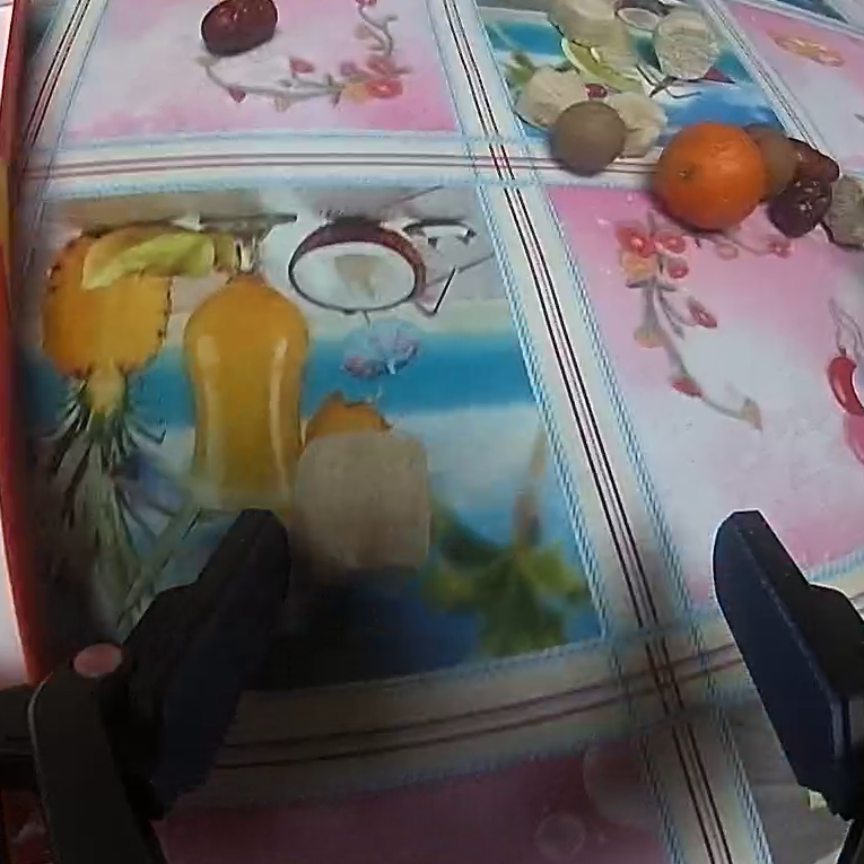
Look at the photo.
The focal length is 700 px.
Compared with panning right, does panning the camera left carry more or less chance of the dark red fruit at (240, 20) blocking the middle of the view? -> more
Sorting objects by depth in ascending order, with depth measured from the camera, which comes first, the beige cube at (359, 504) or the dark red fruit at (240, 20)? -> the beige cube
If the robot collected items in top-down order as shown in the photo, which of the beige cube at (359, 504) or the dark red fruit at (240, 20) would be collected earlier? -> the dark red fruit
